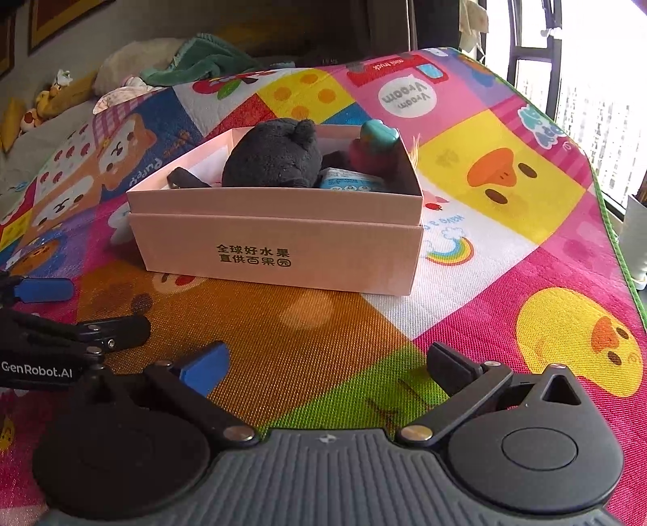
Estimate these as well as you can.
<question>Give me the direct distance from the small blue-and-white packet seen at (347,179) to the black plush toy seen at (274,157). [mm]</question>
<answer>59 millimeters or so.</answer>
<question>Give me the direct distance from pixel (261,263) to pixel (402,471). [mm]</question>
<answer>160 millimeters or so.</answer>
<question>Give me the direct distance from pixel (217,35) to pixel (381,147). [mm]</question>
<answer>919 millimeters or so.</answer>
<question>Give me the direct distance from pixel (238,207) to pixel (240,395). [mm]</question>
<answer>103 millimeters or so.</answer>
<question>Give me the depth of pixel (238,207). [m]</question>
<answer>That's 0.167 meters.</answer>
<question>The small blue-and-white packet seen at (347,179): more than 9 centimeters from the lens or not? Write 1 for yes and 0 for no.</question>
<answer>1</answer>
